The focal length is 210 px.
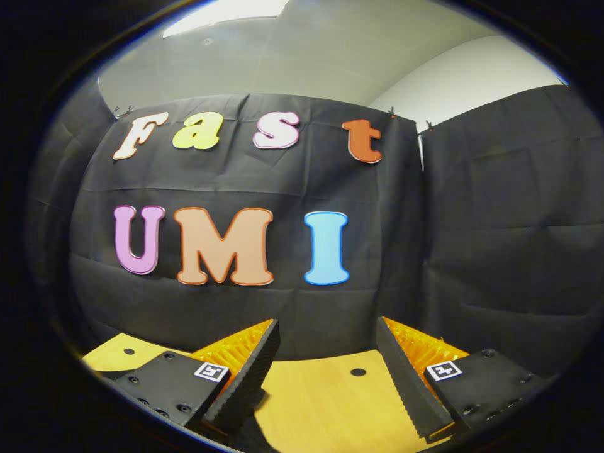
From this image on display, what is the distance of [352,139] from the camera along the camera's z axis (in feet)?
3.07

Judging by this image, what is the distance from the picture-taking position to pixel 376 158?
3.036 ft

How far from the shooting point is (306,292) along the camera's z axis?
0.77 m

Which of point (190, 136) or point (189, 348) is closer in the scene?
point (189, 348)

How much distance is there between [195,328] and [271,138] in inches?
38.88

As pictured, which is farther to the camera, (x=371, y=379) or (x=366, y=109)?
(x=366, y=109)

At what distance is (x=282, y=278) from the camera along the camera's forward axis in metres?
0.77

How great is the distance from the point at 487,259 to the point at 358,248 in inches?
22.41

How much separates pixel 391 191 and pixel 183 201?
35.49 inches

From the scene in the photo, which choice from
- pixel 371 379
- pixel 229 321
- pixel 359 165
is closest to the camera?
pixel 371 379

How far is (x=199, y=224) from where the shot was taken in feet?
2.41

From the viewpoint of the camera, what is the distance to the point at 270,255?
0.78 m

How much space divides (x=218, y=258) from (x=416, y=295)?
918 millimetres

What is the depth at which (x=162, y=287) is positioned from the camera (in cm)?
63.9

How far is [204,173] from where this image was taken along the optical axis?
800mm

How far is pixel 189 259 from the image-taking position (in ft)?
2.29

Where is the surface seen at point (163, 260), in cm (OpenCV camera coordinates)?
(-54.8, 13.3, 67.3)

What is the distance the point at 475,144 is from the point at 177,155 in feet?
4.60

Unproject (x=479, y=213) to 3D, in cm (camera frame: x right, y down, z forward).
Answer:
(74.8, -8.8, 65.0)

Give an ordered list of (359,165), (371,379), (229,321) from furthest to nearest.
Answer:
(359,165), (229,321), (371,379)

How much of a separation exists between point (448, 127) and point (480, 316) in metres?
1.11

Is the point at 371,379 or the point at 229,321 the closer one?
the point at 371,379

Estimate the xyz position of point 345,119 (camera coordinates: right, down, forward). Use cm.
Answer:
(21.5, -66.2, 96.6)
